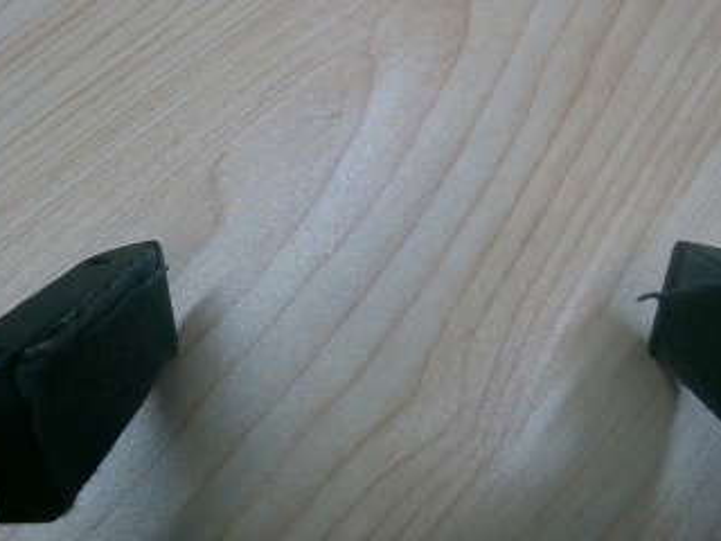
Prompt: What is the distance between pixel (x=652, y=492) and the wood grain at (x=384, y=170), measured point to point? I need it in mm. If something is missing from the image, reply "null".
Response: 82 millimetres

